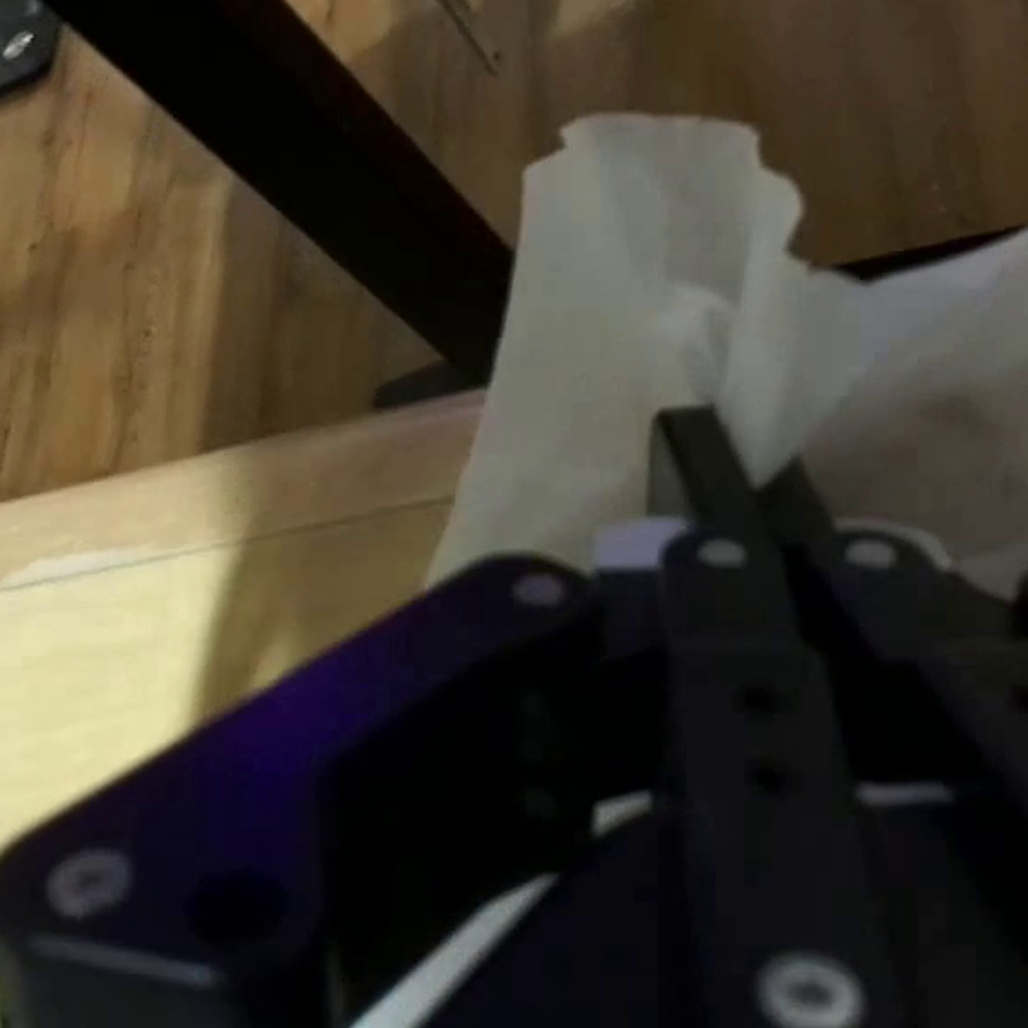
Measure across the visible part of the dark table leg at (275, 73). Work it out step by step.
Physical size ≈ 8.7 cm
Opposite edges: (206, 144), (315, 34)
Apparent size = √((315 - 206)² + (144 - 34)²) = 155 px
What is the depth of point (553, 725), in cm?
12.1
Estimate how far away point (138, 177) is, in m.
1.601
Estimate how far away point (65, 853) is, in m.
0.089
